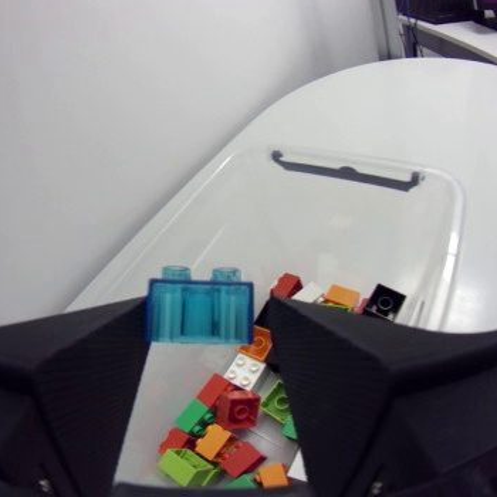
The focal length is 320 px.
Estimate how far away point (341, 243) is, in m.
0.28
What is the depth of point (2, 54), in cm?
31.2
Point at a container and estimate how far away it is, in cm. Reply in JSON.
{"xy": [438, 199], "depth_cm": 17.4}
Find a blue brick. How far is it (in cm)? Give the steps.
Pixel: (202, 306)
Edge pixels: (198, 344), (200, 280)
Size in pixels = √((200 - 198)² + (344 - 280)²) = 64 px
True size ≈ 2.0 cm
Depth = focal length · true size / size in pixels = 320 · 2.0 / 64 = 10.0 cm
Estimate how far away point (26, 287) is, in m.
0.42
